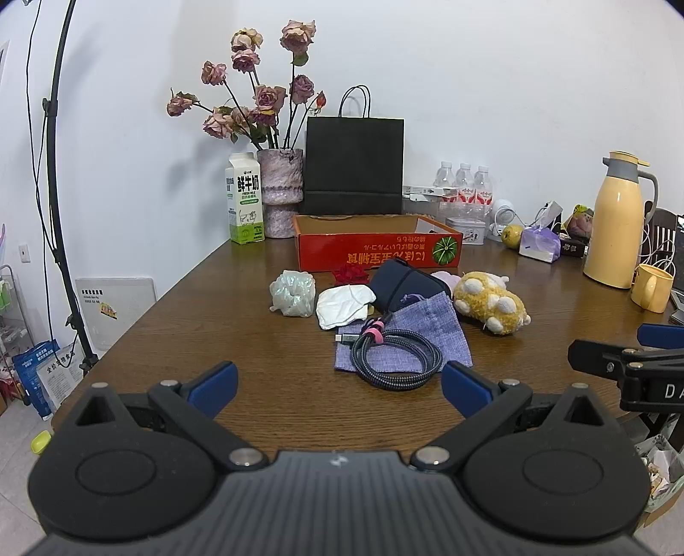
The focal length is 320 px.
Question: Out of the spot at (259, 365) and the spot at (353, 184), which is closer in? Use a full sentence.
Answer: Of the spot at (259, 365) and the spot at (353, 184), nearest the camera position is the spot at (259, 365).

Question: In terms of distance to the camera, which is greater: the spot at (176, 366) or the open red cardboard box? Use a full sentence.
Answer: Of the spot at (176, 366) and the open red cardboard box, the one with the larger depth is the open red cardboard box.

Question: Along the viewing direction, how far away is the yellow plush toy? Answer in centimetres. No need to be exact. Use a full sentence.
Answer: From the lens, the yellow plush toy is about 36 cm away.

Question: Locate the dark blue case with one point.
Answer: (404, 287)

Question: Need depth of the spot at (399, 303) from the camera. Answer in centimetres. No need to be exact. Use a full sentence.
Answer: The distance between the camera and the spot at (399, 303) comes out to 39 cm.

Question: Find the depth of the milk carton. Answer in centimetres. No need to be exact. Use a full sentence.
Answer: The camera depth at the milk carton is 75 cm.

